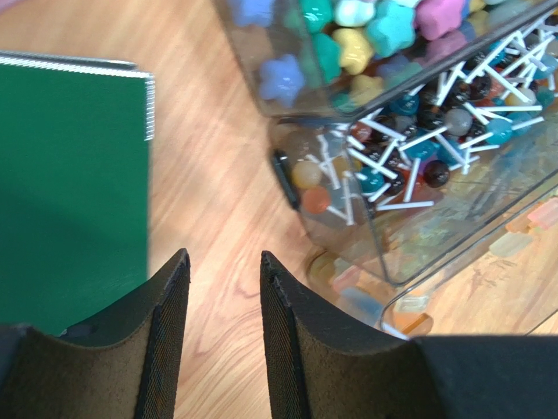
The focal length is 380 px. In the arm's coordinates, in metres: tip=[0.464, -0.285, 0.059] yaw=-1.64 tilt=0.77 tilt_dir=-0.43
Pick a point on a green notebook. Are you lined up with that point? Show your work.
Green notebook: at (0, 137)
Where the gripper would land if lowered vertically: (197, 237)
Gap right in the image ≈ -0.079 m
Gap up in the image ≈ 0.047 m
Image right, in the arm's axes = (cos(yaw), sin(yaw)) = (cos(-1.64), sin(-1.64)) = (-0.069, -0.998)
Image up, in the arm's axes = (-sin(yaw), cos(yaw)) = (0.998, -0.069)
Move = gap right × image right + gap up × image up = -0.079 × (-0.069, -0.998) + 0.047 × (0.998, -0.069) = (0.052, 0.076) m
Goal = tip + move = (0.464, -0.285) + (0.052, 0.076) = (0.516, -0.209) m
Distance to move = √(0.052² + 0.076²) = 0.092 m
Lined up (within 0.02 m)? 0.092 ≥ 0.02, so no
